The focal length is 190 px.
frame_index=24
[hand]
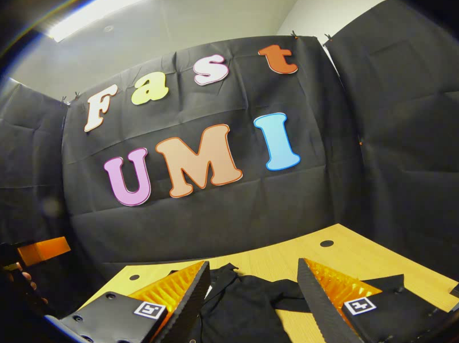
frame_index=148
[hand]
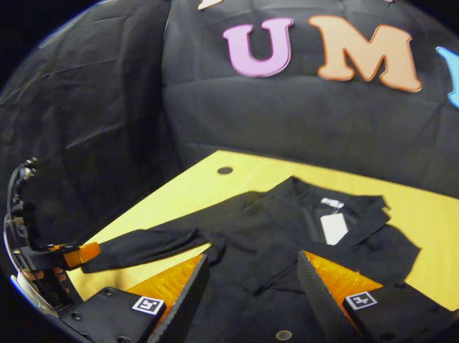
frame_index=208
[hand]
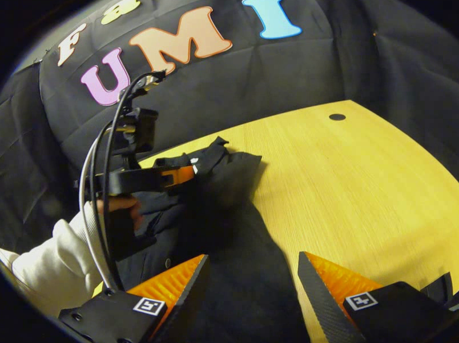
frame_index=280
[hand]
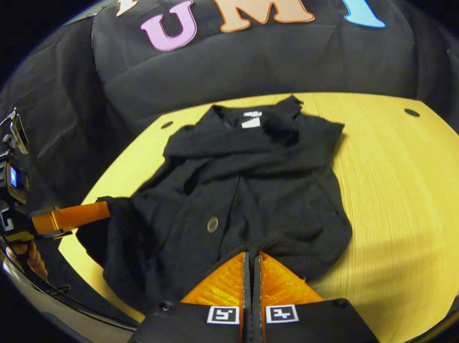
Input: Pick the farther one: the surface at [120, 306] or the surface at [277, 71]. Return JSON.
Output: {"result": "surface at [277, 71]"}
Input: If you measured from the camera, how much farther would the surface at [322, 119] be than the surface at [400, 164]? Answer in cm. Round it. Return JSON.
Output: {"result_cm": 13}
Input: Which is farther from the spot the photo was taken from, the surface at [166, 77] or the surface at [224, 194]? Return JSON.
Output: {"result": "surface at [166, 77]"}
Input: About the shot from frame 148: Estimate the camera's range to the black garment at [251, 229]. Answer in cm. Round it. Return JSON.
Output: {"result_cm": 33}
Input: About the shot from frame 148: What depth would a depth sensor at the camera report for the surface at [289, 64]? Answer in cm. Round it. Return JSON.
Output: {"result_cm": 57}
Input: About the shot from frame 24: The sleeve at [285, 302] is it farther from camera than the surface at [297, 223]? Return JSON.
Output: {"result": false}
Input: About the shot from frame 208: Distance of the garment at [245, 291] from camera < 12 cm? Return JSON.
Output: {"result": false}
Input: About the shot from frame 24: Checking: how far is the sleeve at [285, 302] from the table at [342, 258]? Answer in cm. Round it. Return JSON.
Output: {"result_cm": 27}
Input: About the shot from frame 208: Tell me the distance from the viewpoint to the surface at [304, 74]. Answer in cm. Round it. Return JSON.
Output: {"result_cm": 66}
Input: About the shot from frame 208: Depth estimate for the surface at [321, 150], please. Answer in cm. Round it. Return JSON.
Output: {"result_cm": 42}
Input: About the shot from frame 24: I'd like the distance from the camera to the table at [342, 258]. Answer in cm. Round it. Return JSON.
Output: {"result_cm": 48}
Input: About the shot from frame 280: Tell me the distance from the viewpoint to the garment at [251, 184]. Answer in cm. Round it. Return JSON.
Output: {"result_cm": 30}
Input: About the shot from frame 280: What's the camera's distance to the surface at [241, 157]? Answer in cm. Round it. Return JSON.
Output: {"result_cm": 32}
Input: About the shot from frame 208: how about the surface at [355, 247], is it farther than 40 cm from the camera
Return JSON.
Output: {"result": false}
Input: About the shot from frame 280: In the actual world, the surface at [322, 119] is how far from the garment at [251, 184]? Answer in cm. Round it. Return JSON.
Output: {"result_cm": 24}
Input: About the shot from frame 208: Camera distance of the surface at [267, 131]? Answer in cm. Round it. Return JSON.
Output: {"result_cm": 61}
